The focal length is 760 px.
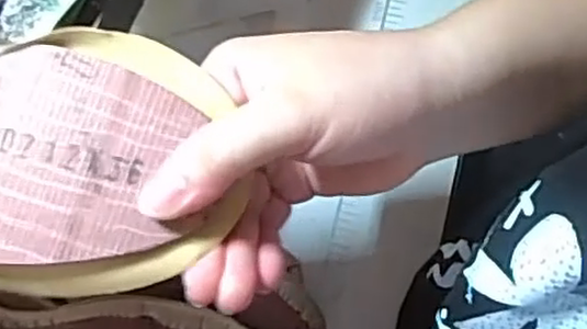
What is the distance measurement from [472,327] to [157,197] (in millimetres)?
146

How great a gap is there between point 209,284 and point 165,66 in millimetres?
81

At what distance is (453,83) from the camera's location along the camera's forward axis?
28.2cm

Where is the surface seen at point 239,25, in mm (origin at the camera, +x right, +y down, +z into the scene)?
(-34, -87, 472)

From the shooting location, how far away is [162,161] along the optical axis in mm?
271

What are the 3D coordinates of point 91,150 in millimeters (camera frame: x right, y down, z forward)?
(-70, -5, 266)

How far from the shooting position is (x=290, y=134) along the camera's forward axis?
26.3cm

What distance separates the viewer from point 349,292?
0.461 metres

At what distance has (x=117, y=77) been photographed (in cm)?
27.3

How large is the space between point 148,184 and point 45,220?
0.036 m

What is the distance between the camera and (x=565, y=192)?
28.9 centimetres

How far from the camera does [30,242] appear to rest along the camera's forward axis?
0.260 metres

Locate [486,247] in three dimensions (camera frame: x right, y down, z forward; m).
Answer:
(0.081, 0.035, 0.323)

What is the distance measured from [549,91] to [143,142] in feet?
0.535

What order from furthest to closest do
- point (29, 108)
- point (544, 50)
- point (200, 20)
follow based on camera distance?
point (200, 20) → point (544, 50) → point (29, 108)

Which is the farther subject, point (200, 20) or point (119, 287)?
point (200, 20)

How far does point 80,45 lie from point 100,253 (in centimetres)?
7.5

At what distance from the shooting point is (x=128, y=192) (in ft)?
0.877

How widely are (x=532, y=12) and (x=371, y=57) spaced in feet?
0.241

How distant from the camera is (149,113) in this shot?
27.3cm

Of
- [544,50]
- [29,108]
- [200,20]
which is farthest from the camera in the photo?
[200,20]

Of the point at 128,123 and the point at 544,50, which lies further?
the point at 544,50
